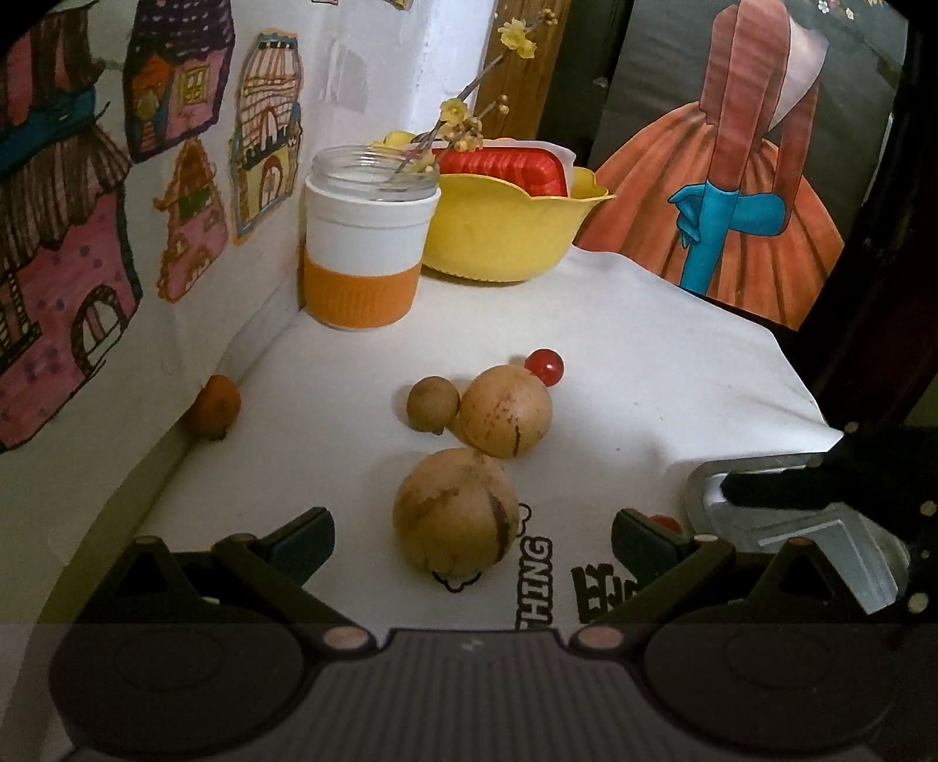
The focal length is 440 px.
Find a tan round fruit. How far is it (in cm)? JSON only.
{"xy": [457, 503], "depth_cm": 14.4}
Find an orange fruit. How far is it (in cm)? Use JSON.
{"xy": [216, 405], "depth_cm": 16.9}
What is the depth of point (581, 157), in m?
0.605
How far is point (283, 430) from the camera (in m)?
0.198
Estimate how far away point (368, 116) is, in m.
0.289
